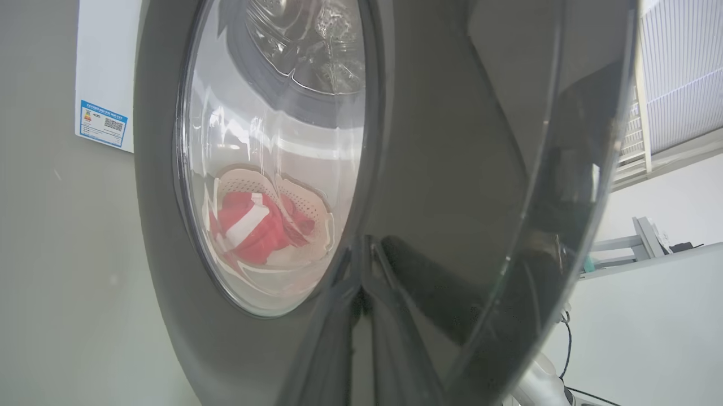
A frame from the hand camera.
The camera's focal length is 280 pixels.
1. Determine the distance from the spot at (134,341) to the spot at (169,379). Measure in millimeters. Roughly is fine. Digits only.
96
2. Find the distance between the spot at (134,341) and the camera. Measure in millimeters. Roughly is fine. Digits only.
495
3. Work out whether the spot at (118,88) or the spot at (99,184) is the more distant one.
spot at (99,184)
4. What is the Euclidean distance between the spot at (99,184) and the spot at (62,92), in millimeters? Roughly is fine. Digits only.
229
